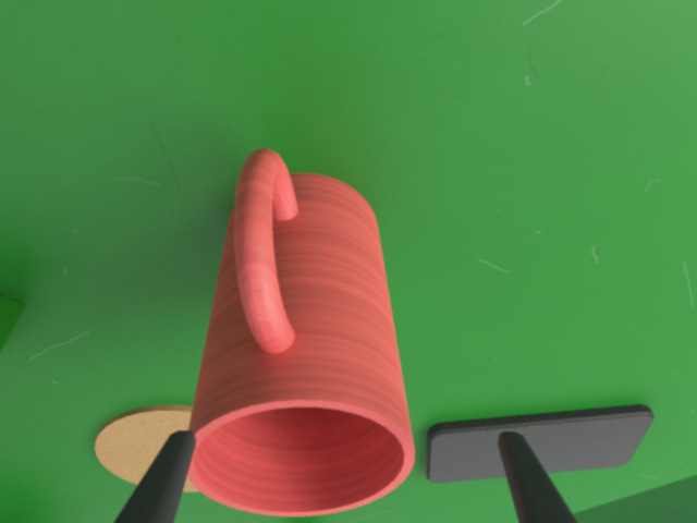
Ranking the mug @ <303, 359> and the phone @ <547, 437> by depth, the farther comes out as the phone.
Ranking the point at <611, 246> and the point at <376, 44> by depth, the farther comes out as the point at <611, 246>.
Ranking the point at <186, 308> and the point at <146, 191> by depth, the farther comes out as the point at <186, 308>.
